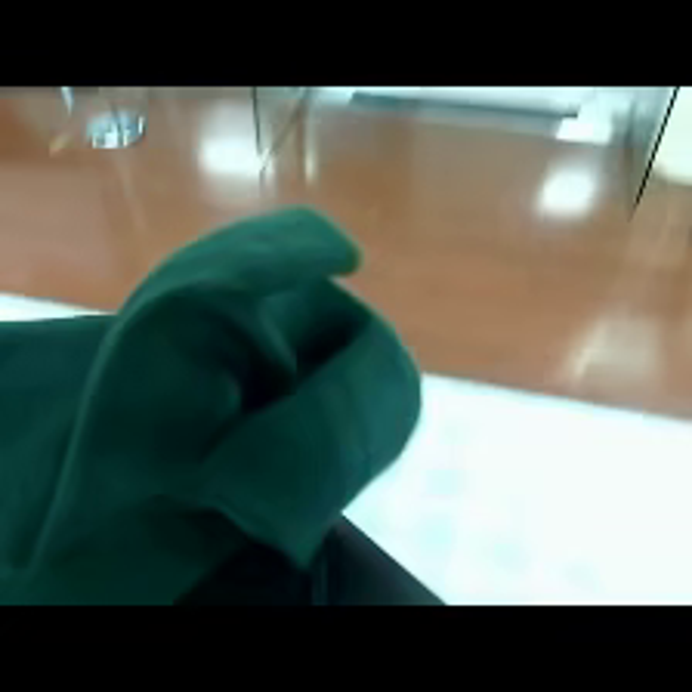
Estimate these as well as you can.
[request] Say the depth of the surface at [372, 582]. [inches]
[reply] 5.6
